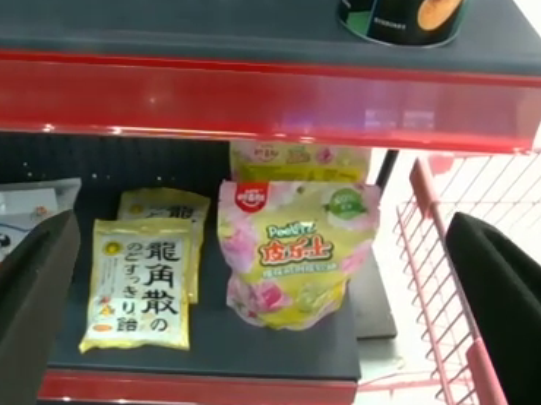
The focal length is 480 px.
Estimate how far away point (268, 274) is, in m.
0.545
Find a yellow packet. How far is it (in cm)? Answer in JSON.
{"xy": [141, 281], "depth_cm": 62.0}
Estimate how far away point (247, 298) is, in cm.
58.7
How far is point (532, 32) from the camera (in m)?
0.252
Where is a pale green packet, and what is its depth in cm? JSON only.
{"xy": [296, 252], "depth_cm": 52.9}
